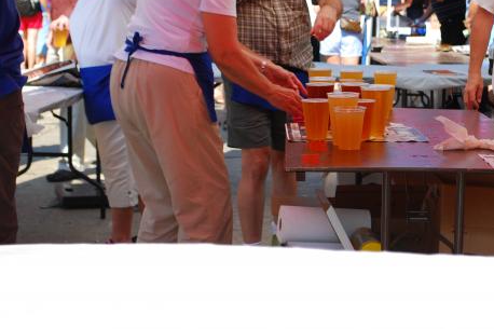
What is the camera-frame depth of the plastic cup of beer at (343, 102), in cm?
309.2
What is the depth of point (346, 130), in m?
3.037
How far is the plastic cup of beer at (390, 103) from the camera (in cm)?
339.3
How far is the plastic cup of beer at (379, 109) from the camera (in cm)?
330.4
